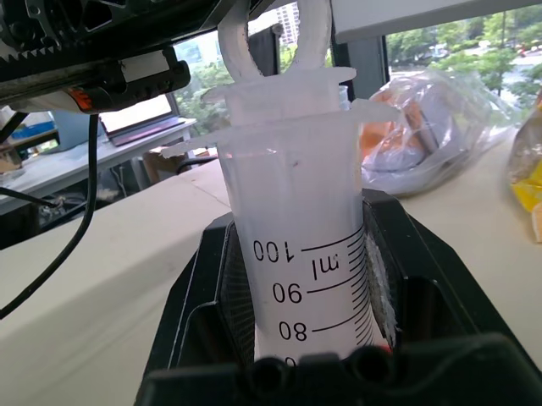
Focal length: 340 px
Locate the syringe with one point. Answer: (x=296, y=244)
